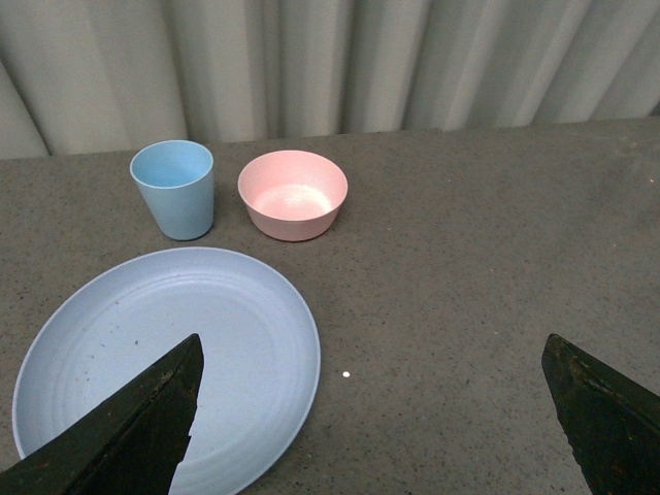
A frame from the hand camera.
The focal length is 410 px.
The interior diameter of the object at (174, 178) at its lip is 0.074 metres.
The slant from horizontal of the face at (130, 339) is 3°.
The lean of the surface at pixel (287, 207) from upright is 85°.
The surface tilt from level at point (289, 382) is 23°.
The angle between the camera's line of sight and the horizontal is 46°.
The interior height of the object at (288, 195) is 0.044 metres.
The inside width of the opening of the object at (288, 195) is 0.117 metres.
